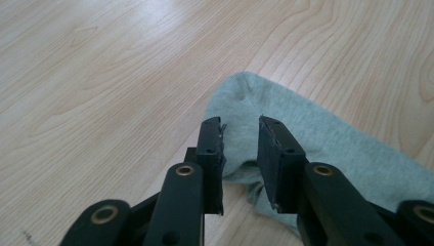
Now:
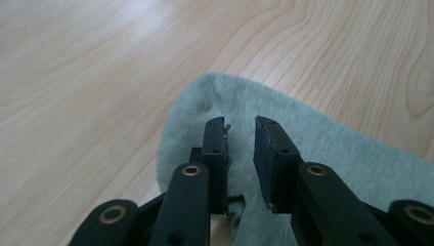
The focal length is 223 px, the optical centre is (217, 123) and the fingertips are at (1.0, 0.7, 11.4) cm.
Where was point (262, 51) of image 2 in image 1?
[296, 47]
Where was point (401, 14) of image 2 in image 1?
[417, 16]
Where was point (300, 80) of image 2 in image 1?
[328, 71]
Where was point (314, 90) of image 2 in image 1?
[340, 79]
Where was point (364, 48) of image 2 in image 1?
[383, 45]
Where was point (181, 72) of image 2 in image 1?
[229, 64]
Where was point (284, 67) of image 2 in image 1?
[314, 60]
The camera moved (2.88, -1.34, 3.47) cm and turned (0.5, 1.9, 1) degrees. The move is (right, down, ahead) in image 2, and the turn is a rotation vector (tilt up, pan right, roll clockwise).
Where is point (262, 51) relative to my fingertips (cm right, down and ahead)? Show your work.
In image 1: (296, 47)
Lens distortion: small
Corrected for the turn = (296, 47) rotated by (-0.5, -1.9, -1) degrees = (286, 49)
Parallax in x = 286 − 262 = 24 px
Pixels from centre = 286 − 217 = 69 px
Depth = (focal length × move right − pixels from centre × move ahead) ÷ parallax = (223 × 2.88 − 69 × 3.47) ÷ 24 = (642.24 − 239.43) ÷ 24 = 402.81 ÷ 24 = 16.8 cm
Right of the camera = (x − centre x) × depth ÷ focal length = (262 − 217) × 16.8 ÷ 223 = 3.4 cm
Down from the camera = (y − centre y) × depth ÷ focal length = (51 − 123) × 16.8 ÷ 223 = -5.4 cm
Offset = (right, down, depth) − fingertips = (3.4, -5.4, 16.8) − (1.0, 0.7, 11.4) = (2.4, -6.1, 5.4) cm
Would closing now pinch that exact spot? no
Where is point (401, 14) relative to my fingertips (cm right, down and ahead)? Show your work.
In image 1: (417, 16)
Lens distortion: small
Corrected for the turn = (417, 16) rotated by (-0.5, -1.9, -1) degrees = (401, 18)
Parallax in y = 18 − 14 = 4 px, too small to triangulate
Estimated depth ≈ 17.7 cm
Right of the camera ≈ 14.8 cm
Down from the camera ≈ -8.7 cm
Offset = (right, down, depth) − fingertips = (14.8, -8.7, 17.7) − (1.0, 0.7, 11.4) = (13.8, -9.4, 6.3) cm
Would closing now pinch that exact spot? no
